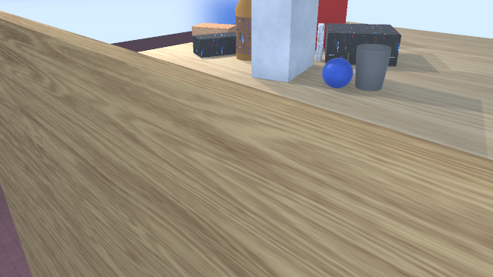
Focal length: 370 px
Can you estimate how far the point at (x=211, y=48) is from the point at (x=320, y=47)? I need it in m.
0.269
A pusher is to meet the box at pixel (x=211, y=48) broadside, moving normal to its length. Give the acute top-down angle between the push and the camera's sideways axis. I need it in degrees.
65
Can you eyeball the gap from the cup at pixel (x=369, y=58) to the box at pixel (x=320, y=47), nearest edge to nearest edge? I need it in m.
0.178
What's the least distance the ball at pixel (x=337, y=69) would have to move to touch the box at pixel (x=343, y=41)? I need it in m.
0.150
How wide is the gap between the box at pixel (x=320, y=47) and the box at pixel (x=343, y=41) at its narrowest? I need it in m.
0.008
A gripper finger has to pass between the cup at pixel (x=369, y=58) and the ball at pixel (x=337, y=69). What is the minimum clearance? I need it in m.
0.007
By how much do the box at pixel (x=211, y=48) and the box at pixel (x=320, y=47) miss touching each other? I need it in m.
0.193
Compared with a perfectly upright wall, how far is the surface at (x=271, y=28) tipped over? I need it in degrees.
0
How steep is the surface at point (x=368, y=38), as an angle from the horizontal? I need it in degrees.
90
